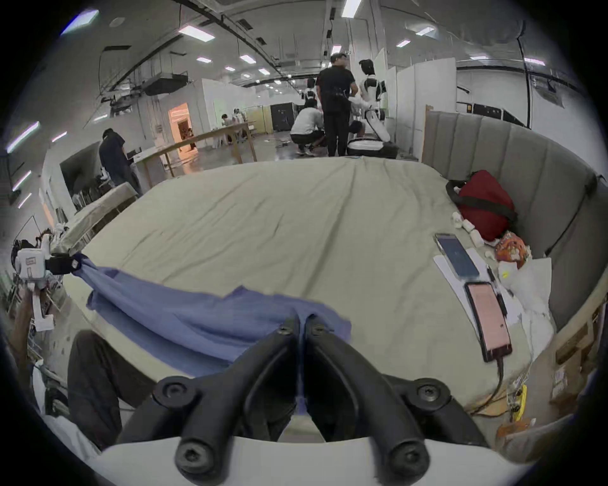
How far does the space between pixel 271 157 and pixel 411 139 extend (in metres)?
2.644

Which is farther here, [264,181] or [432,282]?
[264,181]

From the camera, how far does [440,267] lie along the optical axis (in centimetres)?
29.9

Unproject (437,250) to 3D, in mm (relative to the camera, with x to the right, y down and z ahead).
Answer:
(303, 17, 336)

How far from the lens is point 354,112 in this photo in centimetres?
208.6

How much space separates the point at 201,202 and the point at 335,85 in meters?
2.242

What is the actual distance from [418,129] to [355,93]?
1.335m

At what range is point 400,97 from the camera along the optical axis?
2.401 m

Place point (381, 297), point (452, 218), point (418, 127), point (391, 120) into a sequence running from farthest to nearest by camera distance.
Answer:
point (391, 120)
point (418, 127)
point (452, 218)
point (381, 297)

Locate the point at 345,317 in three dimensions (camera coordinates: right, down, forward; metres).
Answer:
(0.063, 0.112, 0.252)

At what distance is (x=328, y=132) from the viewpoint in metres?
2.219

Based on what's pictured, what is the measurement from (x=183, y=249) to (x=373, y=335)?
0.473 m

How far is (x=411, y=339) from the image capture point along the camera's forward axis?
0.207 meters

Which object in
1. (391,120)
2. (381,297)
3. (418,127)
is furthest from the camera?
(391,120)

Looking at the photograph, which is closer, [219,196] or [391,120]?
[219,196]

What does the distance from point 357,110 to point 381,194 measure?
245.0 centimetres

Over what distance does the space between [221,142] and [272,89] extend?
9.636 ft

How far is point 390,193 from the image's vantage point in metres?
0.558

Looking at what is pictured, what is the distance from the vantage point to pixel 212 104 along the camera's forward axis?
4841 millimetres

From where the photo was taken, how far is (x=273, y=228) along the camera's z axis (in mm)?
445

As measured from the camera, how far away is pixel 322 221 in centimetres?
45.1

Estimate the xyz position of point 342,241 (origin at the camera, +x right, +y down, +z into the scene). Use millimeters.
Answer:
(83, -3, 386)

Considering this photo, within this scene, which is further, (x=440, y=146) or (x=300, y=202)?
(x=440, y=146)
